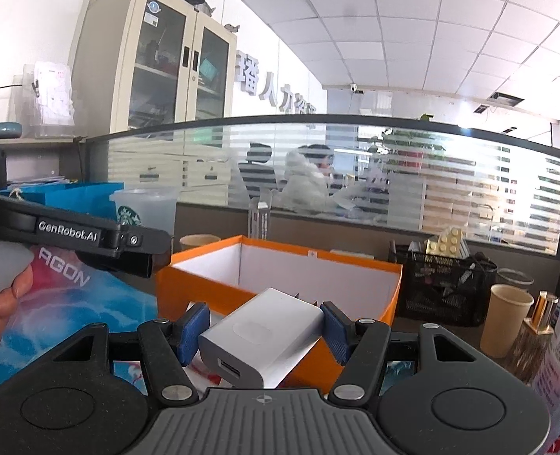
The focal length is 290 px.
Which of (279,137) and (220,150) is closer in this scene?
(279,137)

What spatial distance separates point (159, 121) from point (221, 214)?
28.69 inches

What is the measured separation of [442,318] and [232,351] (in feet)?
1.515

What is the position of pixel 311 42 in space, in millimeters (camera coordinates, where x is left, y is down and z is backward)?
(-416, -2281, -3084)

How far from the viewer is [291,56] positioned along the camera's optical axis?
334.7 centimetres

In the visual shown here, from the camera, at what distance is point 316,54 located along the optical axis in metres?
3.432

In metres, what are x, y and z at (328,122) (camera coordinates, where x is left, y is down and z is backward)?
(-0.102, -0.218, -0.577)

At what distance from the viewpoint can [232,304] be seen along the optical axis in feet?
0.968

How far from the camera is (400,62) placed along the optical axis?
3.241 metres

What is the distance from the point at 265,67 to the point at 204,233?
2.643 m

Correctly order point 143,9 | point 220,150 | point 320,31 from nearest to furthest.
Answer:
point 220,150
point 143,9
point 320,31

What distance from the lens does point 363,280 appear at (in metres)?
0.423

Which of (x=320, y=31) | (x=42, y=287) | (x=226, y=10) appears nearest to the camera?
(x=42, y=287)

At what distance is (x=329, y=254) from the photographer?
446 mm

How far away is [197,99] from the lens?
1.339m

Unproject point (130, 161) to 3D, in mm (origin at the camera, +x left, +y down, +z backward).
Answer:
(477, -218, -836)

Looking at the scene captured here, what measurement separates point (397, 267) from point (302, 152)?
12.81 inches

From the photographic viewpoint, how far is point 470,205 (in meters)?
0.487

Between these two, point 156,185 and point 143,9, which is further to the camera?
point 143,9

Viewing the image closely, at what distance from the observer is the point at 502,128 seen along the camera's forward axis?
3.859 meters

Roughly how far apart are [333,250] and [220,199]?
0.300 meters

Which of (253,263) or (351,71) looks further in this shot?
(351,71)

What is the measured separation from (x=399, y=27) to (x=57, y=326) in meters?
3.416
